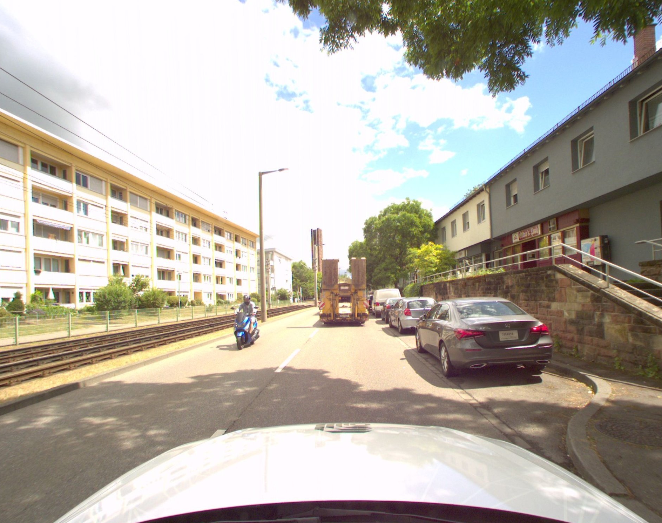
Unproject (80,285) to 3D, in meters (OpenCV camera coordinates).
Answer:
(-22.20, 2.17, 30.61)

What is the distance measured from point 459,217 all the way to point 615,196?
1314cm

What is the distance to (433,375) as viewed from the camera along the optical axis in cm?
626

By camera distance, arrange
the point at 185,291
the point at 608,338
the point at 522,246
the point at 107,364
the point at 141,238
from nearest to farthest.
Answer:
the point at 608,338 → the point at 107,364 → the point at 522,246 → the point at 141,238 → the point at 185,291

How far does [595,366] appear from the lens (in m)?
5.70

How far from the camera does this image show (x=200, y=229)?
5078 centimetres

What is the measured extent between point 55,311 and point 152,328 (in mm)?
9668

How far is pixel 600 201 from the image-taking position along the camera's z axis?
12.4 metres

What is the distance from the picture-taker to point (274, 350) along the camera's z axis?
31.8 ft

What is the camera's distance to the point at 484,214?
71.1 feet

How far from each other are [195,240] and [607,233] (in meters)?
48.6

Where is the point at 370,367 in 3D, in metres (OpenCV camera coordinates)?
(0.84, 2.24, 7.08)

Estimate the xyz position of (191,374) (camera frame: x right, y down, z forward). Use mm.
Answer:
(-2865, 2293, 6850)

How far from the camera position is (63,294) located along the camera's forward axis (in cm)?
2988

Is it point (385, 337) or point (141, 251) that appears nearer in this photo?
point (385, 337)

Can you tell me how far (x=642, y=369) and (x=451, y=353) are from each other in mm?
2795

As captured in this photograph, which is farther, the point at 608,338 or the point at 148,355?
the point at 148,355

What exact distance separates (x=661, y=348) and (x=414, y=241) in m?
24.7

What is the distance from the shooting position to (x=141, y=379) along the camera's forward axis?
6330 millimetres

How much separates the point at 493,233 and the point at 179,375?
18188 mm

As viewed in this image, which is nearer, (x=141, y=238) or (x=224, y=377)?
(x=224, y=377)

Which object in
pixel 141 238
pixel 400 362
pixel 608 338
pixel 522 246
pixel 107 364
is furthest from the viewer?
pixel 141 238

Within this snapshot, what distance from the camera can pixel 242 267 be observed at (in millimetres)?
63920
